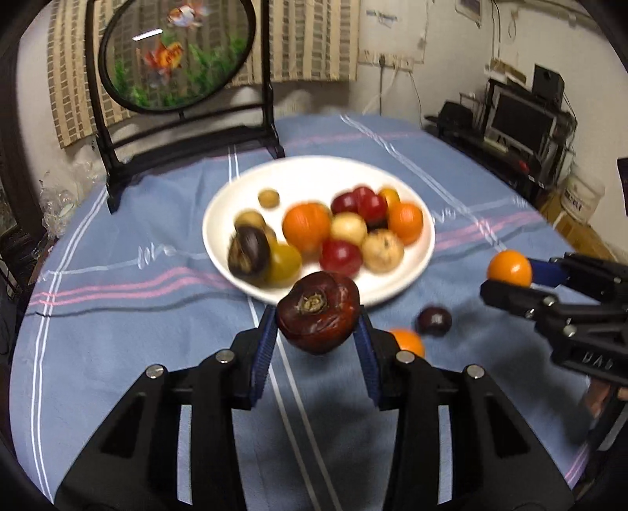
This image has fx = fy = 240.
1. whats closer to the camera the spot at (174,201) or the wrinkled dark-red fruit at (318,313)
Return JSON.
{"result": "wrinkled dark-red fruit at (318,313)"}
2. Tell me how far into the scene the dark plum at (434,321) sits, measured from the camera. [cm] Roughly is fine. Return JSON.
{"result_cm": 17}
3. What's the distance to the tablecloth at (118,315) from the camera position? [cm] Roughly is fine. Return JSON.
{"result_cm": 18}
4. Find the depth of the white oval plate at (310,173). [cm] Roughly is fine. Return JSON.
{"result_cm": 35}
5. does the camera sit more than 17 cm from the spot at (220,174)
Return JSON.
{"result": true}
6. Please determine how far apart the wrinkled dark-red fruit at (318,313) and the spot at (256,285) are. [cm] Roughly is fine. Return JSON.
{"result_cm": 11}
